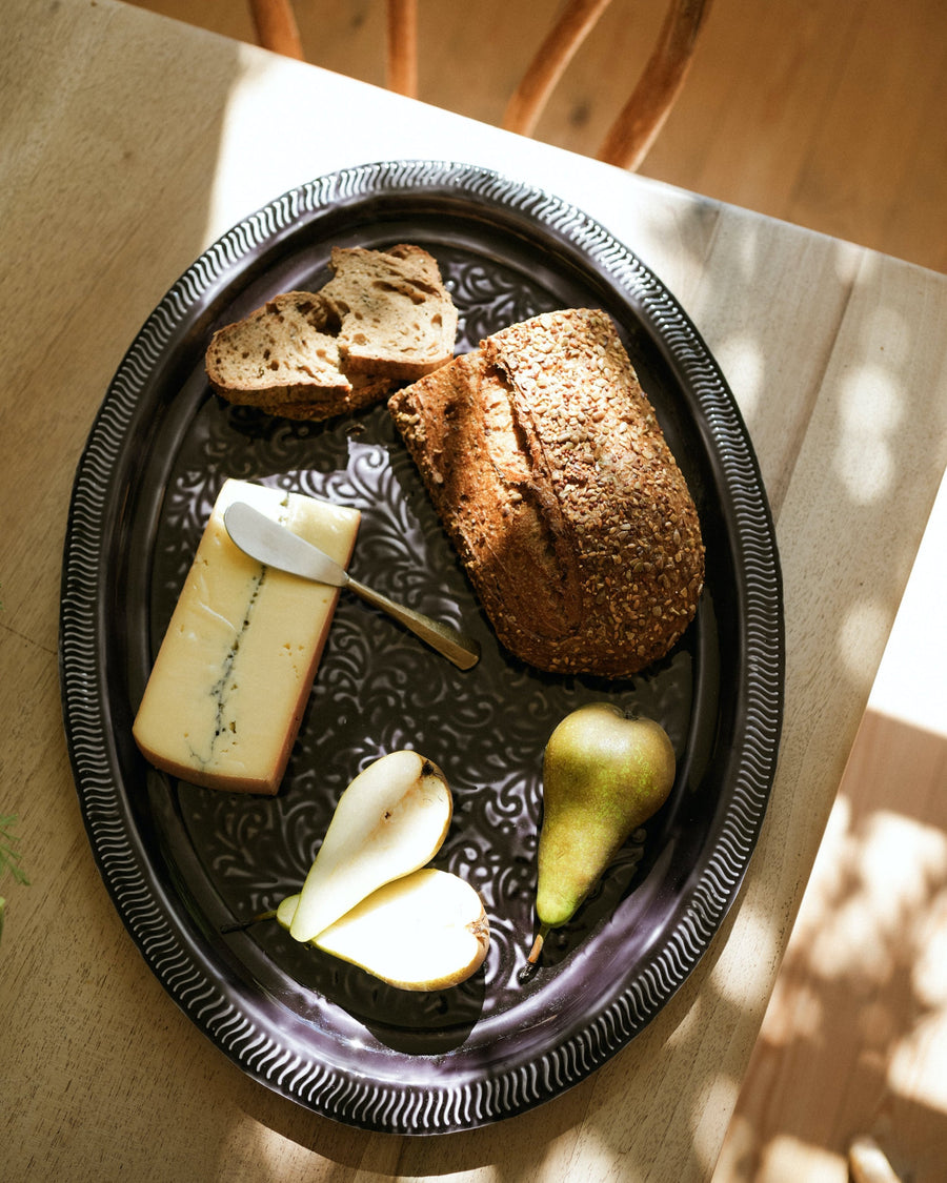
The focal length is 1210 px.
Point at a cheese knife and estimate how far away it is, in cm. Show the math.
Location: (335, 575)
Opposite edges: (224, 513), (477, 658)
Apparent size = sqrt((477 - 224)**2 + (658 - 513)**2) = 292 px
Physical size ~ 13.9 cm
Distance from the camera = focal length * physical size / apparent size = 1210 * 13.9 / 292 = 57.6 cm
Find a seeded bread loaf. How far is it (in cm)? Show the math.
Location: (559, 493)
Opposite edges: (488, 338), (637, 668)
Apparent size = sqrt((637 - 488)**2 + (668 - 338)**2) = 362 px
Physical size ~ 16.8 cm
Distance from the camera = focal length * physical size / apparent size = 1210 * 16.8 / 362 = 56.2 cm
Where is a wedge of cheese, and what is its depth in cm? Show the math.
Location: (242, 651)
Opposite edges: (195, 783), (296, 494)
Apparent size = sqrt((296 - 195)**2 + (783 - 494)**2) = 306 px
Physical size ~ 14.5 cm
Distance from the camera = focal length * physical size / apparent size = 1210 * 14.5 / 306 = 57.3 cm
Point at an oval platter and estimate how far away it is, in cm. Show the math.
Location: (408, 687)
Opposite edges: (373, 168), (444, 1126)
Apparent size = sqrt((444 - 373)**2 + (1126 - 168)**2) = 961 px
Physical size ~ 45.8 cm
Distance from the camera = focal length * physical size / apparent size = 1210 * 45.8 / 961 = 57.7 cm
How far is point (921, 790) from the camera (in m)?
0.555
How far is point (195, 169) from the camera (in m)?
0.621
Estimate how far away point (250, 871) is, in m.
0.566
